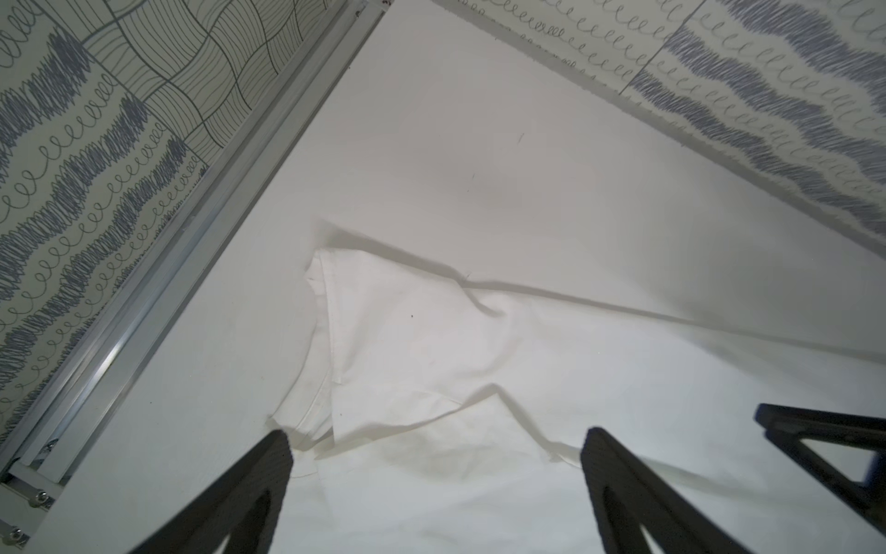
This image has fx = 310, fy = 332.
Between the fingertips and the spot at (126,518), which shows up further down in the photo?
the spot at (126,518)
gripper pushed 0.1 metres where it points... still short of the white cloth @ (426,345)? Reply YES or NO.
YES
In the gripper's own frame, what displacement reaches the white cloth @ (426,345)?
left: 1.1 centimetres, down: 11.8 centimetres and forward: 18.6 centimetres
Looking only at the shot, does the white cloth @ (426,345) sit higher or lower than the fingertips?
higher
